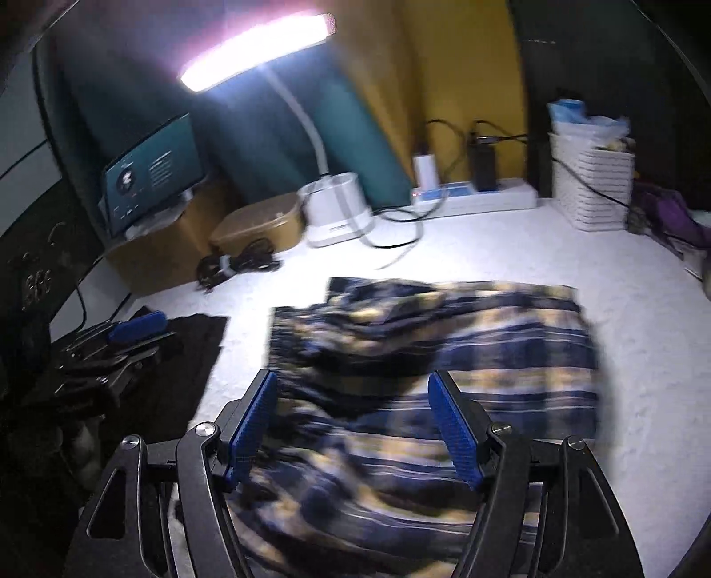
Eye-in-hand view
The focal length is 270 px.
Work out how far the spot at (216, 195) is from the spot at (219, 338). Report lengths in cm. Leave out the unit.
29.4
Depth estimate for the spot at (384, 348), please. Report lengths in cm. Leave out the unit.
17.7
Depth reading at the spot at (219, 338), in cm? Leave out the unit.
30.4
Which lies at a shorter distance from the camera: the spot at (218, 205) or the spot at (407, 462)?
spot at (407, 462)
